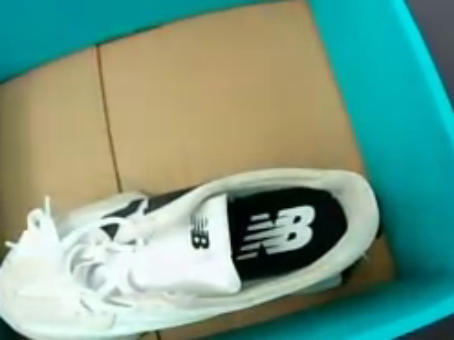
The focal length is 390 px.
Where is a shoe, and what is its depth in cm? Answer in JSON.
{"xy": [136, 264], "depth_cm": 21.0}
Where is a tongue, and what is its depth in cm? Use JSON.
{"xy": [183, 256], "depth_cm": 20.3}
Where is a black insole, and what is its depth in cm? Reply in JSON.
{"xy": [282, 229], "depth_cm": 27.2}
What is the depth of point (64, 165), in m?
0.30
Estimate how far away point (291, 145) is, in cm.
32.6
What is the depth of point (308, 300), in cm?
31.1
